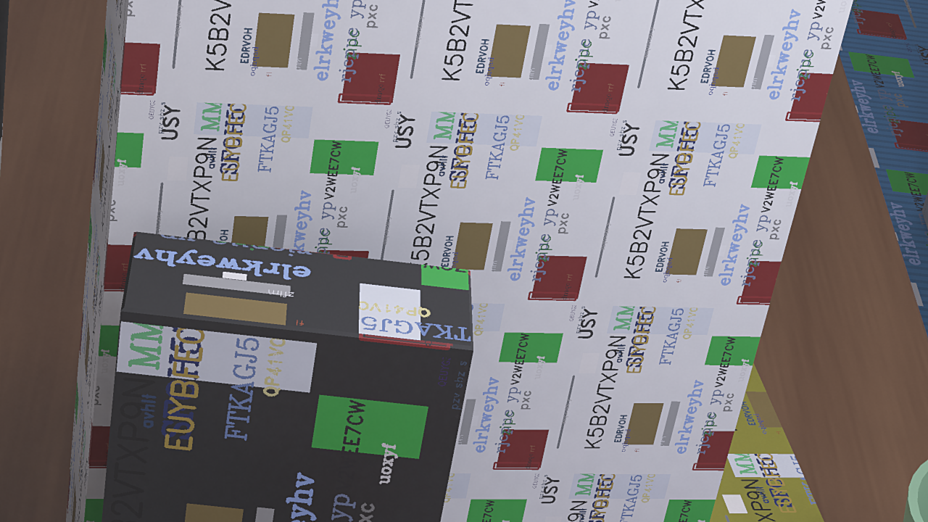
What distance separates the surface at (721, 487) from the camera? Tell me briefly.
I'd estimate 857 mm.
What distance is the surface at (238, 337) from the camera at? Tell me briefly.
The camera is 609 mm from the surface at (238, 337).
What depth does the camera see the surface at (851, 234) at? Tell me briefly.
About 1055 mm.
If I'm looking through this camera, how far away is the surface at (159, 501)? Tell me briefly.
Around 639 mm.
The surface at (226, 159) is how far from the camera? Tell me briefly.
Roughly 639 mm from the viewpoint.
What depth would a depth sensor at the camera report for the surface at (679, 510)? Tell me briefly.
742 mm or so.
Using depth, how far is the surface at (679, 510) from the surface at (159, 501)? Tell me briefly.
roughly 180 mm
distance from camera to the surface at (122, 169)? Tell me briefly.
The surface at (122, 169) sits about 634 mm away.
